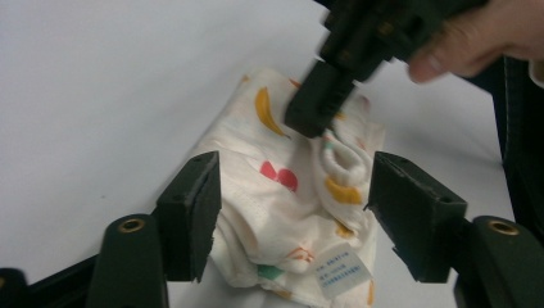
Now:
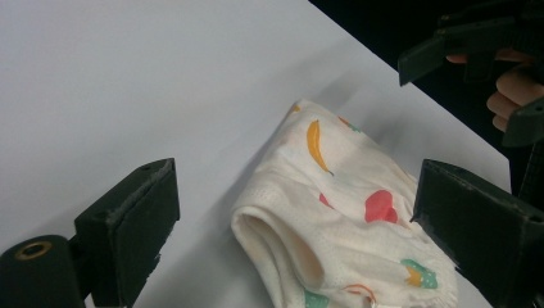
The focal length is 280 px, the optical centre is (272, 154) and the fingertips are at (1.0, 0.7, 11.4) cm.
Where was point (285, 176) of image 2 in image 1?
[224, 147]
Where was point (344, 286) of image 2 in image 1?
[286, 254]
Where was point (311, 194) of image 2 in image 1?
[249, 164]
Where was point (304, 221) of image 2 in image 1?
[239, 191]
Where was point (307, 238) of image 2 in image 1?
[240, 208]
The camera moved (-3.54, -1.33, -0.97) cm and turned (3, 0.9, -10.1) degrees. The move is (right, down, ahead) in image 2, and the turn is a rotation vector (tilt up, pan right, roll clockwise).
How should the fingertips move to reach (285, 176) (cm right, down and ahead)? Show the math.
Match in image 1: (224, 147)
Lens distortion: small
Without the rotation = (224, 147) rotated by (-3, -0.9, 10.1) degrees = (220, 153)
Shift in x = 220 - 285 = -65 px
Pixels from centre = 220 - 272 = -52 px
Depth = (focal length * move right - pixels from centre * move ahead) / shift = (280 * (-3.54) - (-52) * (-0.97)) / (-65) = (-991.2 - 50.44) / (-65) = -1041.64 / (-65) = 16.0 cm
Right of the camera = (x - centre x) * depth / focal length = (285 - 272) * 16.0 / 280 = 0.7 cm
Down from the camera = (y - centre y) * depth / focal length = (176 - 154) * 16.0 / 280 = 1.3 cm
Offset = (right, down, depth) - fingertips = (0.7, 1.3, 16.0) - (1.0, 0.7, 11.4) = (-0.3, 0.6, 4.6) cm
Would closing now pinch that exact spot? no
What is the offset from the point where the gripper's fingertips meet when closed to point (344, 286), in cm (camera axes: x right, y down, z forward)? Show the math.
Match in image 1: (286, 254)
Lens distortion: small
Without the rotation = (286, 254) rotated by (-3, -0.9, 10.1) degrees = (262, 271)
Shift in x = 262 - 344 = -82 px
Pixels from centre = 262 - 272 = -10 px
Depth = (focal length * move right - pixels from centre * move ahead) / shift = (280 * (-3.54) - (-10) * (-0.97)) / (-82) = (-991.2 - 9.7) / (-82) = -1000.9 / (-82) = 12.2 cm
Right of the camera = (x - centre x) * depth / focal length = (344 - 272) * 12.2 / 280 = 3.1 cm
Down from the camera = (y - centre y) * depth / focal length = (286 - 154) * 12.2 / 280 = 5.8 cm
Offset = (right, down, depth) - fingertips = (3.1, 5.8, 12.2) - (1.0, 0.7, 11.4) = (2.1, 5.1, 0.8) cm
Would closing now pinch that exact spot? no
